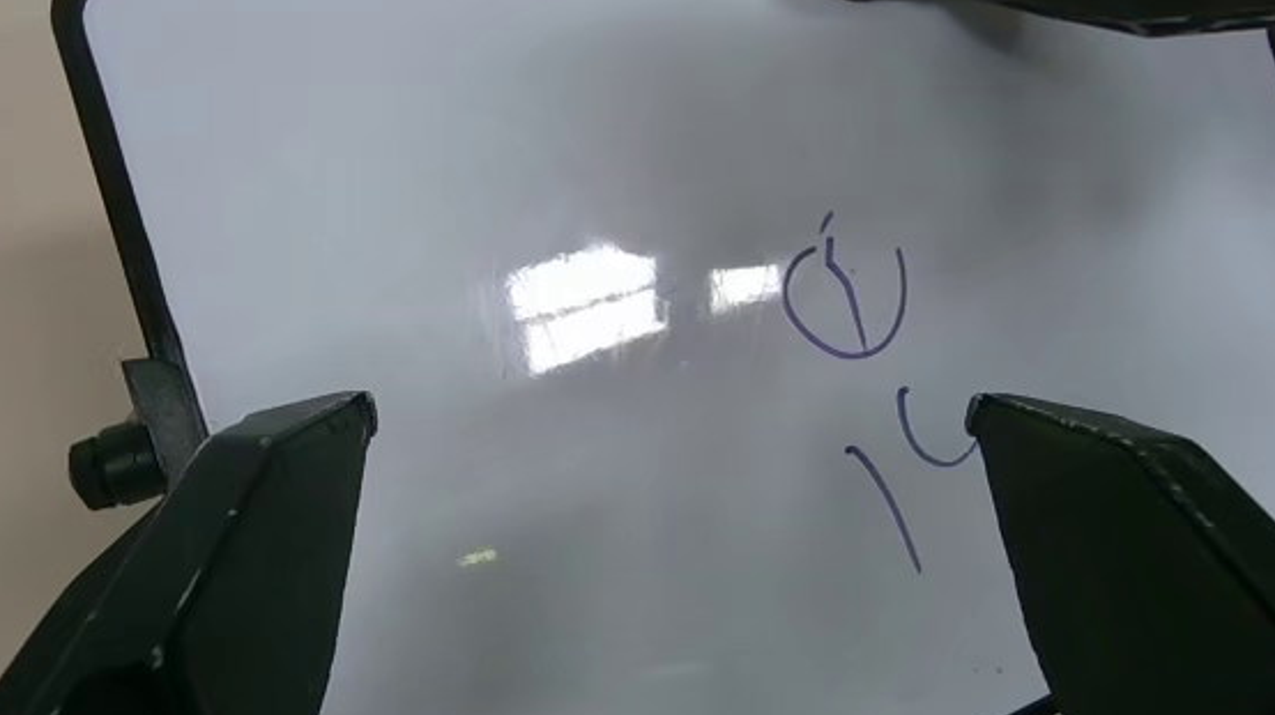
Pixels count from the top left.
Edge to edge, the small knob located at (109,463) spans 15 mm.
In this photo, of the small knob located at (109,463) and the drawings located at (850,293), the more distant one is the drawings.
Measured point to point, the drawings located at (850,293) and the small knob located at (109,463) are 147 mm apart.
